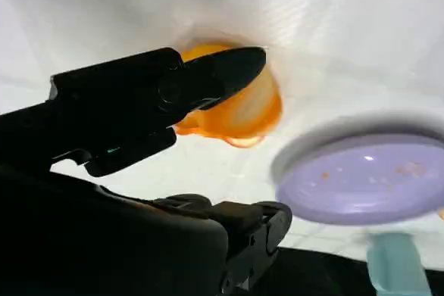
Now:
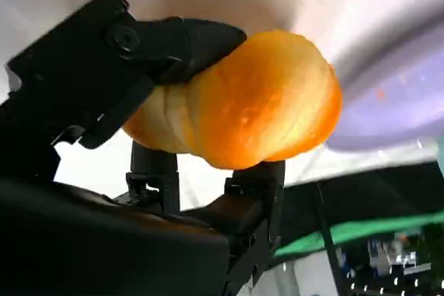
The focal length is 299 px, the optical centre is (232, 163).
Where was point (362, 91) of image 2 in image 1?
[305, 161]
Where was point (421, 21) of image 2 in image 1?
[350, 129]
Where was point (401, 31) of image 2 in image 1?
[337, 131]
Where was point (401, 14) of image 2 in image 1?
[337, 120]
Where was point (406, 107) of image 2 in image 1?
[342, 193]
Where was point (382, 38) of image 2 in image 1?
[325, 132]
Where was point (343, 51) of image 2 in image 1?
[300, 132]
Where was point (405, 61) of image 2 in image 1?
[333, 148]
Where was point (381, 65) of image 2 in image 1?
[320, 147]
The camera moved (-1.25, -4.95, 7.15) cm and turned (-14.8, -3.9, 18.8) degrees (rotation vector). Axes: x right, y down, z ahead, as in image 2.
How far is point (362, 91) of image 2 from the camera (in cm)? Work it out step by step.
In image 1: (305, 161)
Lens distortion: small
Without the rotation = (305, 161) rotated by (14.8, 3.9, -18.8) degrees = (313, 53)
Shift in x = 313 − 362 = -49 px
Pixels from centre = 313 − 232 = 81 px
Depth = (focal length × move right − pixels from centre × move ahead) / shift = (299 × (-1.25) − 81 × 7.15) / (-49) = (-373.75 − 579.15) / (-49) = -952.9 / (-49) = 19.4 cm
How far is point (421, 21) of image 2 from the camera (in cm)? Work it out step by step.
In image 1: (350, 129)
Lens distortion: small
Without the rotation = (350, 129) rotated by (14.8, 3.9, -18.8) degrees = (352, 0)
Shift in x = 352 − 421 = -69 px
Pixels from centre = 352 − 232 = 120 px
Depth = (focal length × move right − pixels from centre × move ahead) / shift = (299 × (-1.25) − 120 × 7.15) / (-69) = (-373.75 − 858) / (-69) = -1231.75 / (-69) = 17.9 cm
